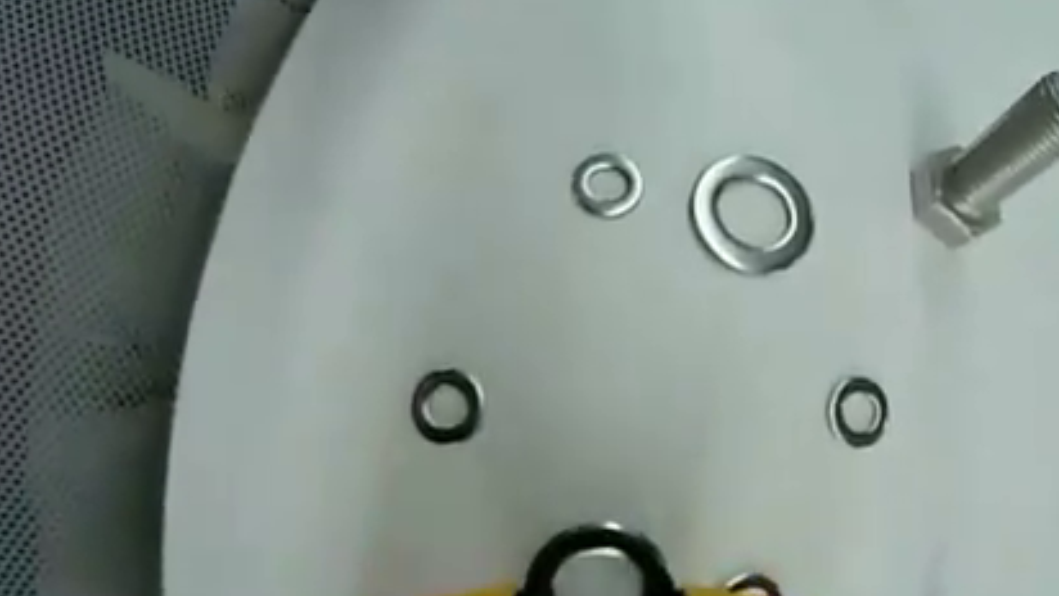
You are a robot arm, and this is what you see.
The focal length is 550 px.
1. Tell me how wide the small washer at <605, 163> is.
1.9 cm
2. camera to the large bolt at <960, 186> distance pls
12.7 cm
